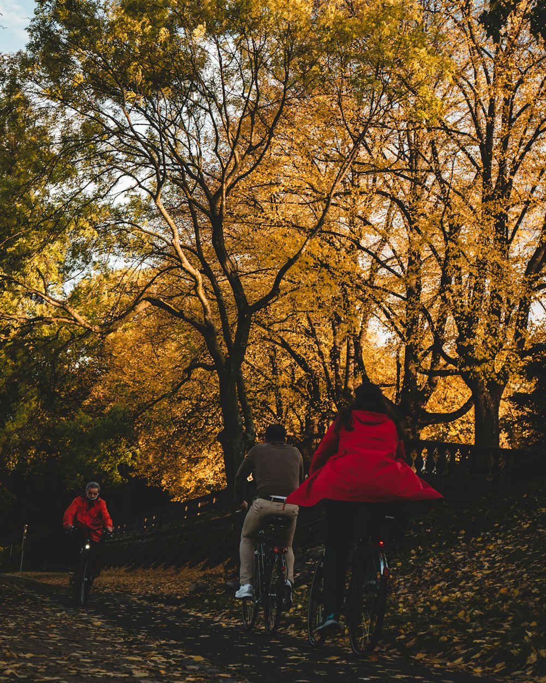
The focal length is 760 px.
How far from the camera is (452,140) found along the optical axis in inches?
731

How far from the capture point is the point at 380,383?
24219 millimetres

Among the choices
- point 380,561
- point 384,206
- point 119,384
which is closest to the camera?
point 380,561

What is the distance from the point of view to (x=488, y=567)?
30.6 ft

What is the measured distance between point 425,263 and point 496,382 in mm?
3333

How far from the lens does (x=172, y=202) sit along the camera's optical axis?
19.6 metres

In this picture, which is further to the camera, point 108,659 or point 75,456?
point 75,456

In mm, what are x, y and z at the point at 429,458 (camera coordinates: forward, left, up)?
(12844, -2628, -1968)

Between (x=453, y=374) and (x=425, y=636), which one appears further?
(x=453, y=374)

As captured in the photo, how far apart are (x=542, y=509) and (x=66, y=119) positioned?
11784mm

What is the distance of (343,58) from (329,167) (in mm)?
4429

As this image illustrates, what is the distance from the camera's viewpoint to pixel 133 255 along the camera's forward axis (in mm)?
16969

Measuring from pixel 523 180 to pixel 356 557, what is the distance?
14.0 m

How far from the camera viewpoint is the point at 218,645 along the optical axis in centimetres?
689

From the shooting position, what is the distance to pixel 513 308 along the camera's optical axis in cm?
1669

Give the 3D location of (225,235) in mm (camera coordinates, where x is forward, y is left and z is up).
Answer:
(22344, 1396, 3088)

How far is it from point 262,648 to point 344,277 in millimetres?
11851

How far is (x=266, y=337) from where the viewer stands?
75.8 feet

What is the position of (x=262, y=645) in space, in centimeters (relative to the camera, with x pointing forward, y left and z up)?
(695, 9, -276)

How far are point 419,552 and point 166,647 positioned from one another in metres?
5.60

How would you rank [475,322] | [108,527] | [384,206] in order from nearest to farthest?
1. [108,527]
2. [475,322]
3. [384,206]

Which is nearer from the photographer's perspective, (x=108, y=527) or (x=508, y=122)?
(x=108, y=527)

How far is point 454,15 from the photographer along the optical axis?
19109mm
